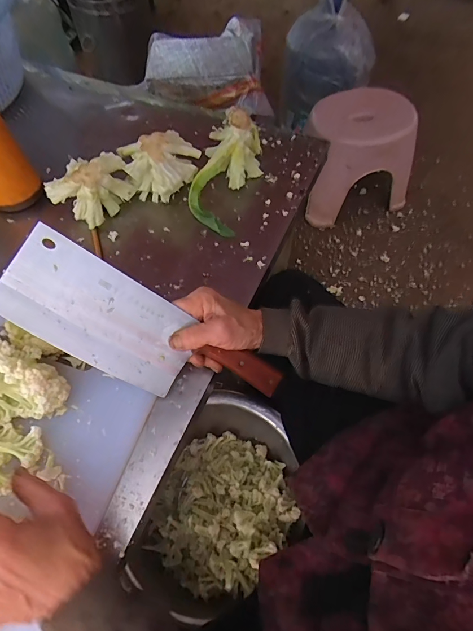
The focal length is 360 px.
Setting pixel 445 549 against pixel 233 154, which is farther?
pixel 233 154

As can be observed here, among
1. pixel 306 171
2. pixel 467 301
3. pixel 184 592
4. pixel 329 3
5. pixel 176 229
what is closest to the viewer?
pixel 176 229

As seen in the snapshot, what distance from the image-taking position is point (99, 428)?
1.243 feet

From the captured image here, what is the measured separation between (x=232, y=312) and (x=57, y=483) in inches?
9.36

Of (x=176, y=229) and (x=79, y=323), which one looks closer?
(x=79, y=323)

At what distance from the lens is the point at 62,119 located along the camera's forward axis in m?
0.81

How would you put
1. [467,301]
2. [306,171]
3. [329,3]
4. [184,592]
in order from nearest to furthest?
1. [306,171]
2. [184,592]
3. [467,301]
4. [329,3]

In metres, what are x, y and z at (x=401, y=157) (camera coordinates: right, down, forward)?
(0.506, -0.483, 1.112)

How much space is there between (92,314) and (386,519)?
31.7cm

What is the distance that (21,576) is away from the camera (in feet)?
0.82

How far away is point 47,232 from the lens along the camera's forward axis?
1.085 ft

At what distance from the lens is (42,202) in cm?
55.9

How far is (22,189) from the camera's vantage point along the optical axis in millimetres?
534

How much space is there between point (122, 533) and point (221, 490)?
0.46 metres

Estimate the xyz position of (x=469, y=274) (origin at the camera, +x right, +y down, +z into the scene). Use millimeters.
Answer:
(711, -125, 1106)

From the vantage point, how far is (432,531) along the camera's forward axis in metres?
0.25

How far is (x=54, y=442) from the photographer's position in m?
0.37

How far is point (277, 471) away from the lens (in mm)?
795

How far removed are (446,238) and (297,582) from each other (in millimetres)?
1138

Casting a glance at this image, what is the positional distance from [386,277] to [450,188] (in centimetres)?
46.2

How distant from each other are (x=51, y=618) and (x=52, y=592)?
0.72 inches

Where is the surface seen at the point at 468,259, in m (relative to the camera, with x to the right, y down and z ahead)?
(0.728, -0.176, 1.138)
